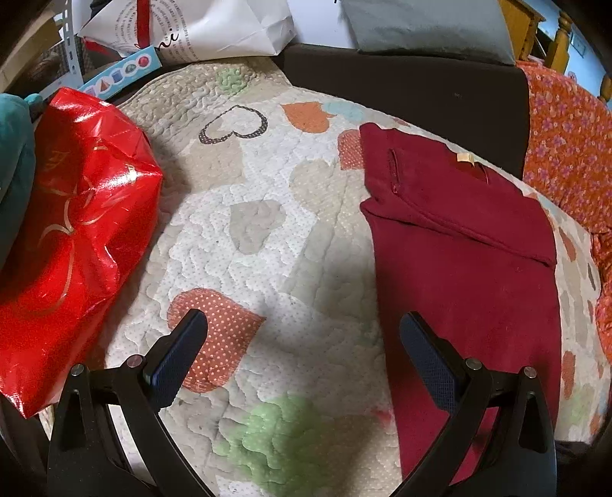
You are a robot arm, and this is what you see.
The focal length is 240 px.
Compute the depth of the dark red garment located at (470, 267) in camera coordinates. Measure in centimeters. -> 22.4 cm
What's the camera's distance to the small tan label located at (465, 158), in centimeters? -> 32.0 cm
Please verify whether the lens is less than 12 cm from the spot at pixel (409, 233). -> no
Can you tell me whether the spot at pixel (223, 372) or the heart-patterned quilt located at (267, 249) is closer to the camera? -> the spot at pixel (223, 372)
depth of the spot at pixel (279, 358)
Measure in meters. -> 0.177 m
